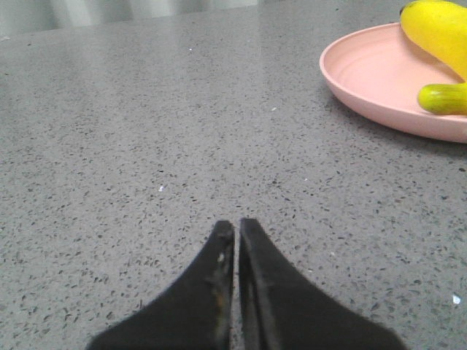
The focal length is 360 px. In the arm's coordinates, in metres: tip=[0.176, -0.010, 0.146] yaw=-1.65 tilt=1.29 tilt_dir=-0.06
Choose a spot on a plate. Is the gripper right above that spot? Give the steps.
Plate: at (373, 68)
Where the gripper would land: (237, 329)
Offset right in the image ≈ 0.124 m
Offset up in the image ≈ 0.234 m
Image right, in the arm's axes = (cos(yaw), sin(yaw)) = (cos(-1.65), sin(-1.65)) = (-0.079, -0.997)
Image up, in the arm's axes = (-sin(yaw), cos(yaw)) = (0.997, -0.079)
Move = offset right × image right + offset up × image up = 0.124 × (-0.079, -0.997) + 0.234 × (0.997, -0.079) = (0.224, -0.142) m
Target = tip + move = (0.176, -0.010) + (0.224, -0.142) = (0.400, -0.152) m
Distance to move = √(0.224² + (-0.142)²) = 0.265 m
Lined up (within 0.02 m)? 0.265 ≥ 0.02, so no
